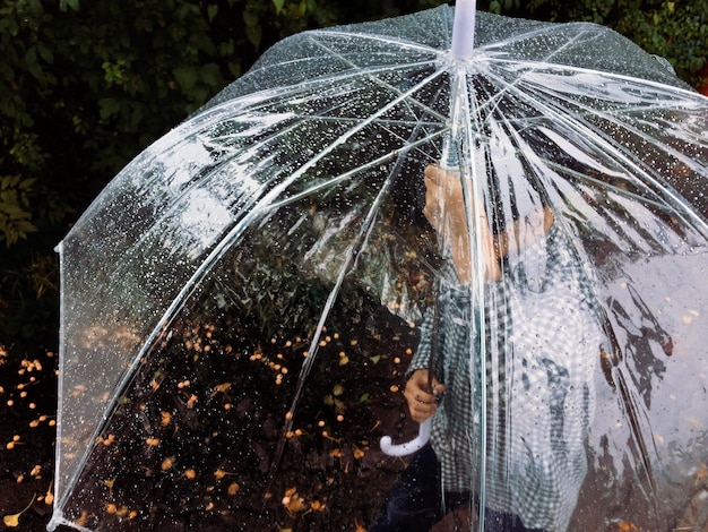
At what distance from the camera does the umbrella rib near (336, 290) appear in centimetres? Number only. 145
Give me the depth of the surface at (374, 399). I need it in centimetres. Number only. 147
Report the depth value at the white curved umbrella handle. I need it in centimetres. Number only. 145
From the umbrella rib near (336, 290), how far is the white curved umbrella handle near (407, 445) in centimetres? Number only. 24
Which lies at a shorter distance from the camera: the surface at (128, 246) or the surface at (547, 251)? surface at (547, 251)
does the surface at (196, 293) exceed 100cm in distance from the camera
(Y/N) Y
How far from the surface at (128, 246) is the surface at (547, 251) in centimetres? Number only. 67
